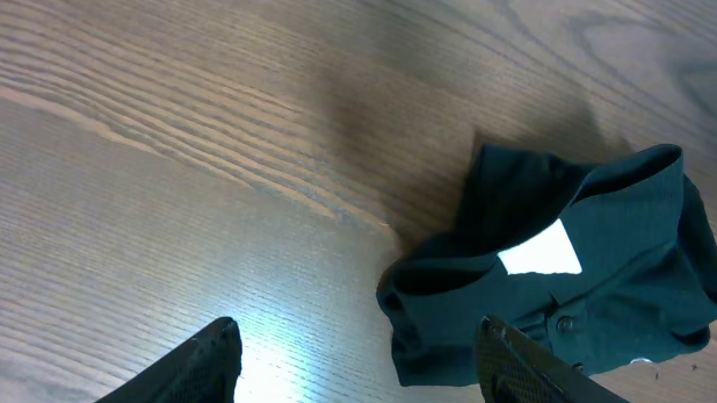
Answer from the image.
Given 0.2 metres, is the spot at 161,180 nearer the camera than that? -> No
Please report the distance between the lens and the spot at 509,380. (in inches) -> Maybe 3.1 inches.
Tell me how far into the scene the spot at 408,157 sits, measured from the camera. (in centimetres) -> I'd estimate 33.2 centimetres.
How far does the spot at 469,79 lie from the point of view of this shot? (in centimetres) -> Looks like 34.4 centimetres.
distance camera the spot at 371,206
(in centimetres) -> Estimated at 32.4 centimetres.
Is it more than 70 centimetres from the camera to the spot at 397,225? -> No
